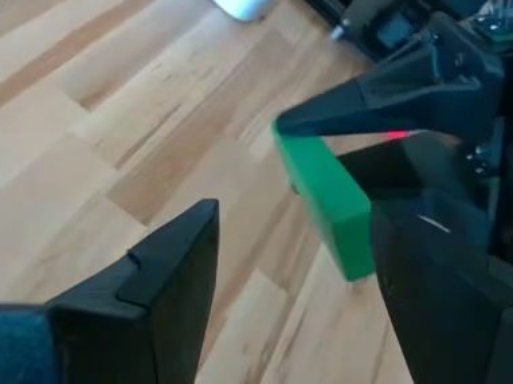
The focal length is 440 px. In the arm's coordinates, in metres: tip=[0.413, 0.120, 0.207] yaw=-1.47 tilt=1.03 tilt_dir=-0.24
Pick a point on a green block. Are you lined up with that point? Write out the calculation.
Green block: at (335, 198)
Spot straight below the gripper: (107, 349)
Offset right in the image ≈ 0.031 m
Offset up in the image ≈ 0.025 m
Image right, in the arm's axes = (cos(yaw), sin(yaw)) = (cos(-1.47), sin(-1.47)) = (0.101, -0.995)
Image up, in the arm's axes = (-sin(yaw), cos(yaw)) = (0.995, 0.101)
Move = offset right × image right + offset up × image up = 0.031 × (0.101, -0.995) + 0.025 × (0.995, 0.101) = (0.028, -0.028) m
New position = tip + move = (0.413, 0.120) + (0.028, -0.028) = (0.441, 0.092) m
Length of the move = √(0.028² + (-0.028)²) = 0.040 m
Lined up (within 0.02 m)? 0.040 ≥ 0.02, so no
